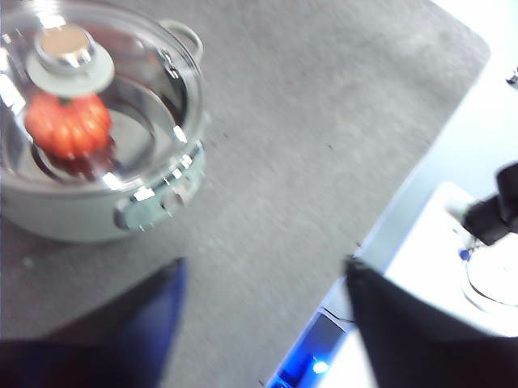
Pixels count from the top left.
The TCP must translate sideways to align with the orange pumpkin at <68, 124>, by 20.3 centimeters to the left.
The TCP, moving up or down in the tool frame to center on the orange pumpkin at <68, 124>, needs to go 0.6 centimeters up.
Distance from the fingertips to the pot at <89, 214>: 26.9 centimeters.
The forward distance from the fingertips along the gripper's pointing direction to the orange pumpkin at <68, 124> is 26.7 centimeters.
